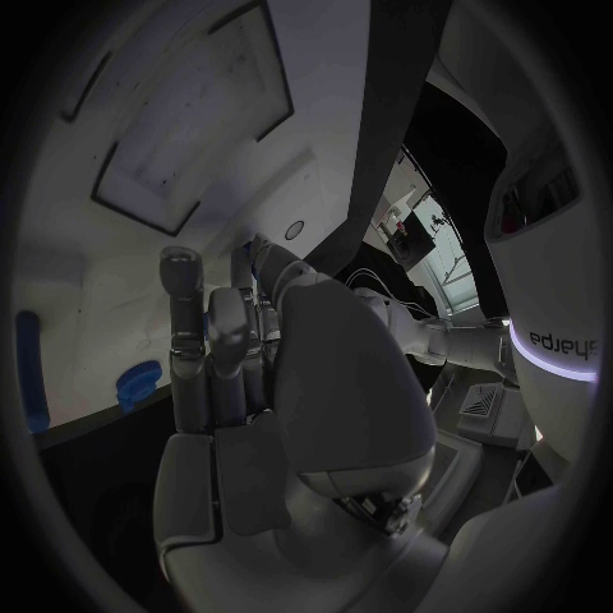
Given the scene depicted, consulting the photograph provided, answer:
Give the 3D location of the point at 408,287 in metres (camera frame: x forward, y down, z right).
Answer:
(1.296, -0.116, 0.904)

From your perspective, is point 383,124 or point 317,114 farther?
point 383,124

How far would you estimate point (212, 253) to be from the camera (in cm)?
11.2

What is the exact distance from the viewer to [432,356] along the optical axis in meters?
0.42

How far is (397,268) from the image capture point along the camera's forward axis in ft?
4.53

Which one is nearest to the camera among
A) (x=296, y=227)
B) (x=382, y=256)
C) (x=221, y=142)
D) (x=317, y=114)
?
(x=221, y=142)

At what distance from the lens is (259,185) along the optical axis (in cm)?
9.3

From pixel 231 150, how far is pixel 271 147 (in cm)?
3.2

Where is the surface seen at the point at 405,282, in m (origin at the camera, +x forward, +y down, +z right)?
(1.318, -0.153, 0.894)

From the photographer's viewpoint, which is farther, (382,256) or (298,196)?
(382,256)

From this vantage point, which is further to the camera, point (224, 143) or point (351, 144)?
point (351, 144)

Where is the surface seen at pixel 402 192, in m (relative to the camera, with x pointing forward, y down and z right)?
(1.297, -0.839, 0.937)

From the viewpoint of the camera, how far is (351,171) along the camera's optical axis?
0.492 feet

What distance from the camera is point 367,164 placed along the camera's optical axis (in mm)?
156

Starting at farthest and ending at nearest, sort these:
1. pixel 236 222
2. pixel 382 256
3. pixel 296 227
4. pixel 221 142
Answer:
pixel 382 256, pixel 296 227, pixel 236 222, pixel 221 142

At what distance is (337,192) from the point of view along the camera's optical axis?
0.17 meters

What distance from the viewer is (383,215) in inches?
53.64

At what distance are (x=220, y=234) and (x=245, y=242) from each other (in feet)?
0.08

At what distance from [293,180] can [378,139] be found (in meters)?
0.11

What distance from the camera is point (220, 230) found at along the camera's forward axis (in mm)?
100

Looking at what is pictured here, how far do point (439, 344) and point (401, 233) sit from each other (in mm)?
1351

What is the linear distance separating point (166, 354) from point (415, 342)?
1.713 ft

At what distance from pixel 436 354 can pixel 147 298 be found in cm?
61.2
